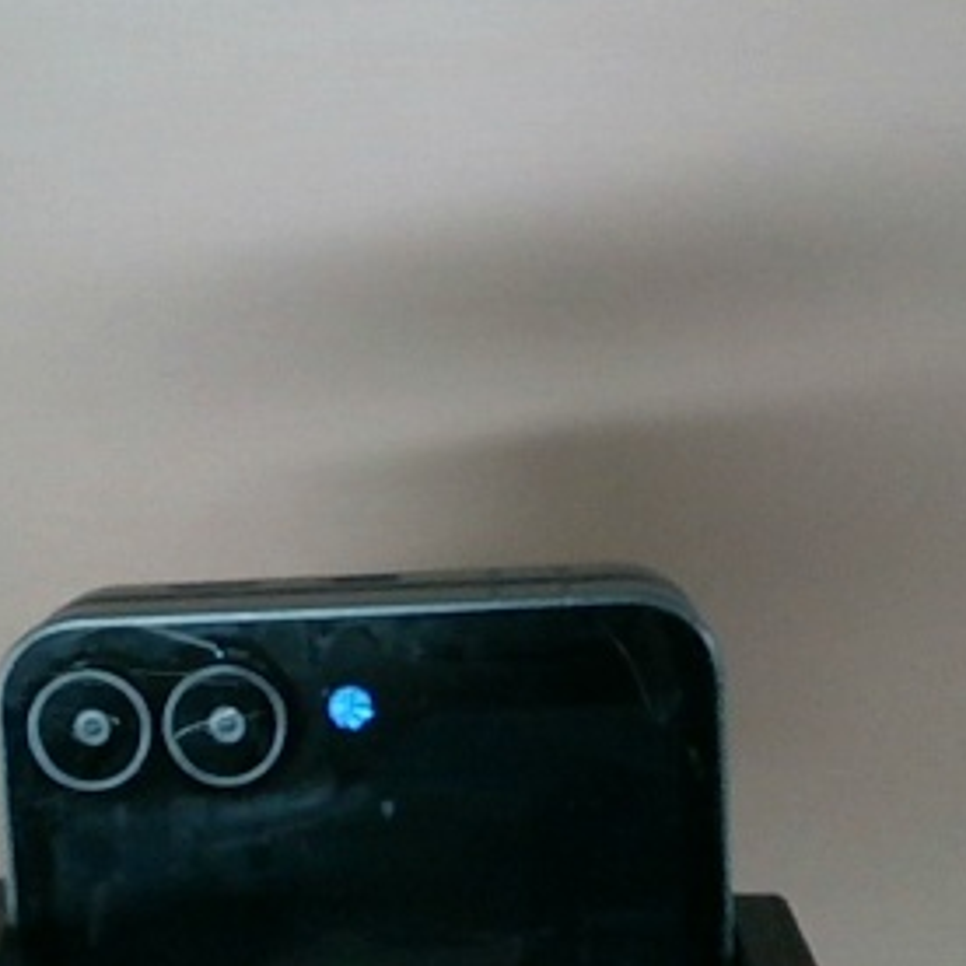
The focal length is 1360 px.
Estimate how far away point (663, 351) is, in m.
0.295
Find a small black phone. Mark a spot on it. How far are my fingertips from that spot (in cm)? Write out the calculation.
Where the fingertips would meet: pixel (387, 937), depth ≈ 16.4 cm
Small black phone: pixel (372, 908), depth ≈ 13.4 cm
Forward = object depth − fingertip depth = 13.4 − 16.4 = -3.0 cm
Right of the fingertips ≈ 0.0 cm
Down from the fingertips ≈ -1.4 cm
Distance = √(forward² + right² + down²) = √((-3.0)² + 0.0² + (-1.4)²) = 3.3 cm
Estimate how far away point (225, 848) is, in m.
0.134
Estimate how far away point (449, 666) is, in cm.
13.3
